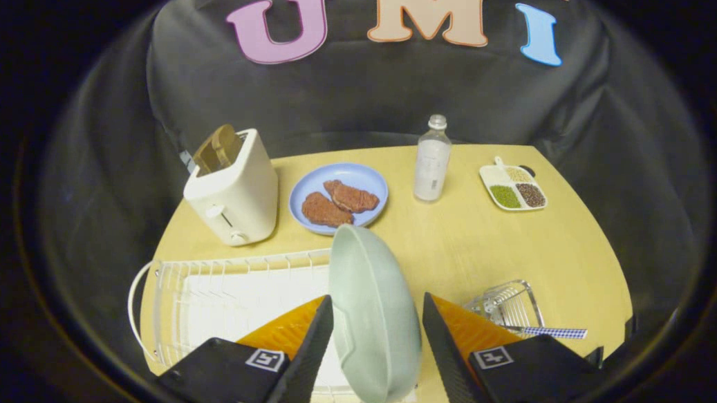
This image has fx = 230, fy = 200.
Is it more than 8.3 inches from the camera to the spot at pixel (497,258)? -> yes
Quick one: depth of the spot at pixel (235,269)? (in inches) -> 14.3
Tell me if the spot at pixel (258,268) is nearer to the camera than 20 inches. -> yes
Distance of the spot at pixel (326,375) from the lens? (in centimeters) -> 22.6
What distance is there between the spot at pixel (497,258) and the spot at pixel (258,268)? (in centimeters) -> 44.3
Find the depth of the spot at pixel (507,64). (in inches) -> 18.9
